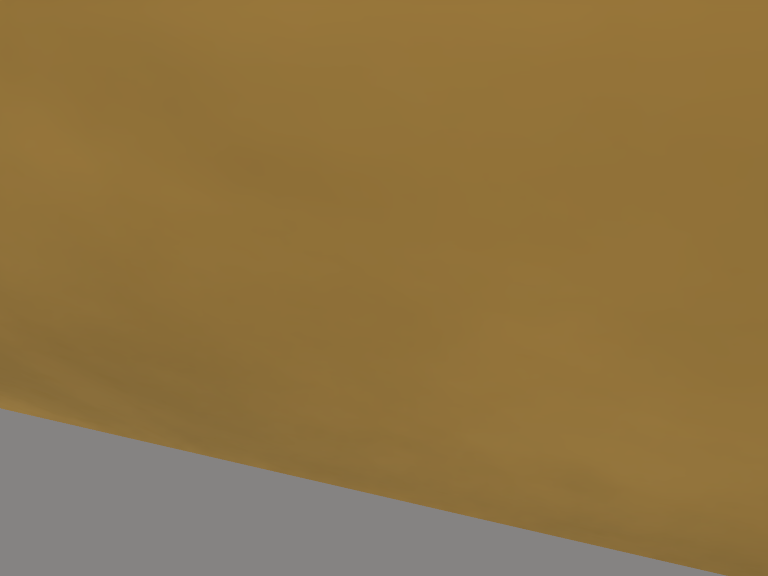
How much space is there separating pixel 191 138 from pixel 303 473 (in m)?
0.68

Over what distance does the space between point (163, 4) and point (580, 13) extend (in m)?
0.13

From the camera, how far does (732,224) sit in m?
0.20

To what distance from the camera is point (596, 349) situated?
0.30m

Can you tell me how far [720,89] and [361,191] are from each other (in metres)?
0.13

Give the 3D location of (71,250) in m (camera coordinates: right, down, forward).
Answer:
(-0.205, -0.025, 0.367)

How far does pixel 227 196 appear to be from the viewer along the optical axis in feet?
0.88

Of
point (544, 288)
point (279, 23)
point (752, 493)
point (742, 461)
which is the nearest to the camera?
point (279, 23)

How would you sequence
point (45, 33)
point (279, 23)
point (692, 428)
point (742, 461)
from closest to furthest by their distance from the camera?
point (279, 23)
point (45, 33)
point (692, 428)
point (742, 461)

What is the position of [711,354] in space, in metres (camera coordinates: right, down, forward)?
(0.163, 0.033, 0.278)

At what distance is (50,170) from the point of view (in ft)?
0.95

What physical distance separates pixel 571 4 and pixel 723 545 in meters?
0.62

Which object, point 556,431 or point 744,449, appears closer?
point 744,449

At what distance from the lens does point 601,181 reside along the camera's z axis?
0.658 ft

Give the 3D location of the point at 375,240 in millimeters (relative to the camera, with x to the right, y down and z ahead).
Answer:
(-4, -23, 268)

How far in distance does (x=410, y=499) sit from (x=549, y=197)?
2.173ft

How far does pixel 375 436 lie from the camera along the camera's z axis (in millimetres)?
558

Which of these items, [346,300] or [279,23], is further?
[346,300]

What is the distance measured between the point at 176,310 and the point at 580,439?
31.6cm

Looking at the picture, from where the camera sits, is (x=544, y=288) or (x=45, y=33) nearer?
(x=45, y=33)

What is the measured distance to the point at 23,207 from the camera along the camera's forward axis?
1.090 feet

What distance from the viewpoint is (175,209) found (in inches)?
11.44

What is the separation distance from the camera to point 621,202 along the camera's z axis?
0.21 m
